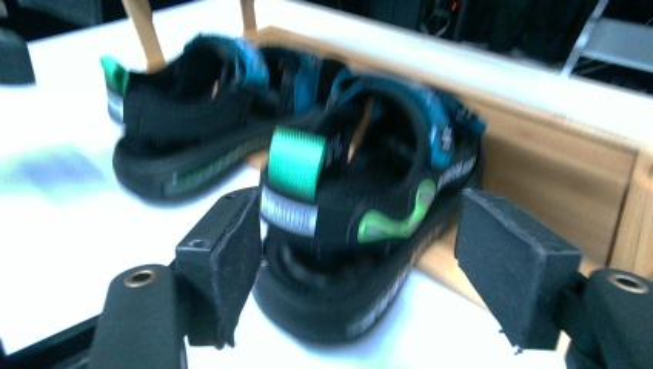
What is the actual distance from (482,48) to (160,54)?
2.218 m

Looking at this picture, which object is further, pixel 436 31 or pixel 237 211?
pixel 436 31

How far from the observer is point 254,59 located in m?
0.203

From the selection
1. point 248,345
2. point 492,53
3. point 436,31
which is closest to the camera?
point 248,345

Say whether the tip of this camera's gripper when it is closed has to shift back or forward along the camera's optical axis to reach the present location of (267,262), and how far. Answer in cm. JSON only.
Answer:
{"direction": "forward", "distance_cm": 4.6}

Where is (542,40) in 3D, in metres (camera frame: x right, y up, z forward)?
(1.266, 0.840, 1.938)

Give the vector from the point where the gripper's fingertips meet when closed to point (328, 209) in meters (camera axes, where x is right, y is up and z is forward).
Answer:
(-0.008, -0.003, 0.012)

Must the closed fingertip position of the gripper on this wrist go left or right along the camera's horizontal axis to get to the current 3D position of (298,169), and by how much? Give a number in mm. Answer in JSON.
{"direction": "left", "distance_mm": 20}

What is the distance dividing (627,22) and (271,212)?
1.982 meters

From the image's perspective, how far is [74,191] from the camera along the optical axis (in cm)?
24.8

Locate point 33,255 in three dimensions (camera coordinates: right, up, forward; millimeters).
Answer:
(-183, -45, 208)

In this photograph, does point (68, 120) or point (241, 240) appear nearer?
point (241, 240)

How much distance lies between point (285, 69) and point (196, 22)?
0.365 metres

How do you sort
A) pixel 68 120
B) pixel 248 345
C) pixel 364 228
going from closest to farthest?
pixel 364 228, pixel 248 345, pixel 68 120

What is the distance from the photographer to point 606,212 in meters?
0.223

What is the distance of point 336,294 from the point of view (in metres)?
0.148

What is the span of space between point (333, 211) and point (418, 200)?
47 mm

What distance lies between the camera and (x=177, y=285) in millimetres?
65

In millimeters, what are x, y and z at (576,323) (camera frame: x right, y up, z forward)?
(48, -26, 63)

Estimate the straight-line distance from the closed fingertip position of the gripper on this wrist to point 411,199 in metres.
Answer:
0.047

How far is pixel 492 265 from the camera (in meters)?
0.082

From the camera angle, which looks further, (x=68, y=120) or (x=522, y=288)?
(x=68, y=120)

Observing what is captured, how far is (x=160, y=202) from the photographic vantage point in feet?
0.786

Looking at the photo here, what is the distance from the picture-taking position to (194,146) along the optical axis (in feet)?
0.733

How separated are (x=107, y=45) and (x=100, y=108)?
0.587ft

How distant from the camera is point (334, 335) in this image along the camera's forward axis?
154mm

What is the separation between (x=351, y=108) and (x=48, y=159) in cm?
26.3
